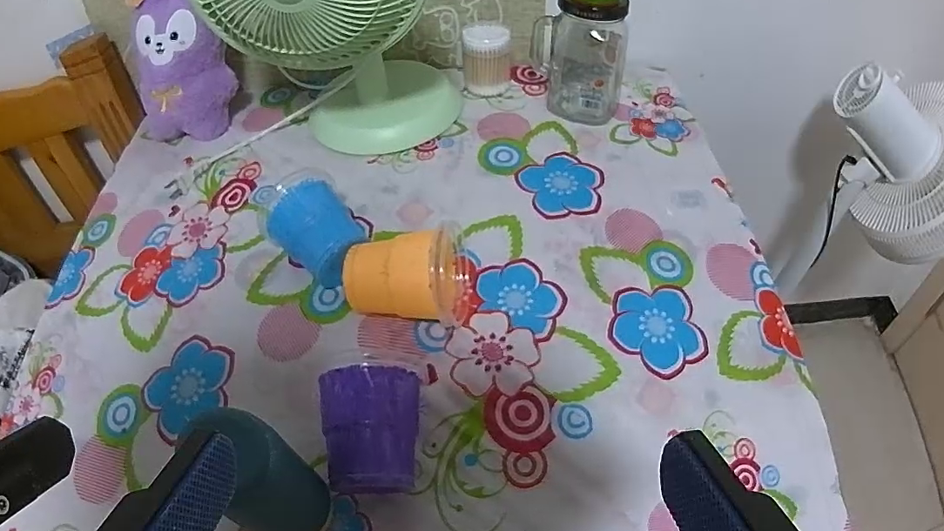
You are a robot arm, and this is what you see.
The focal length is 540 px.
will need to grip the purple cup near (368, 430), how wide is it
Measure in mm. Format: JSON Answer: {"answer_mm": 59}
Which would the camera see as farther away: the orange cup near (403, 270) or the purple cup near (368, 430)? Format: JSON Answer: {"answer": "orange cup"}
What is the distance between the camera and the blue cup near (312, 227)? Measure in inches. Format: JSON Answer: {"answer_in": 16.3}
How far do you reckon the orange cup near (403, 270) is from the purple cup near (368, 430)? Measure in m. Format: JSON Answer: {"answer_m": 0.119}
